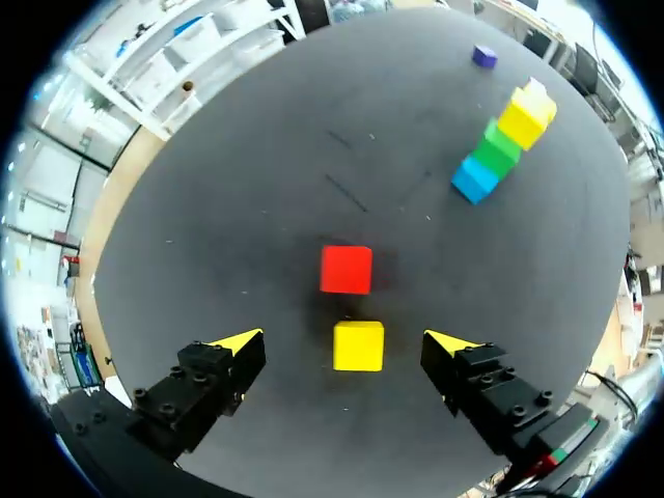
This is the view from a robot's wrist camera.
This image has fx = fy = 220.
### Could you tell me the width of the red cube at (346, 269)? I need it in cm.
Best guess: 3.2 centimeters.

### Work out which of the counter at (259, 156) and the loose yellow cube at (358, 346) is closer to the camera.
The loose yellow cube is closest.

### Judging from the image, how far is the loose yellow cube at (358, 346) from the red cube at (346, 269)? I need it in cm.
The distance is about 5.0 centimeters.

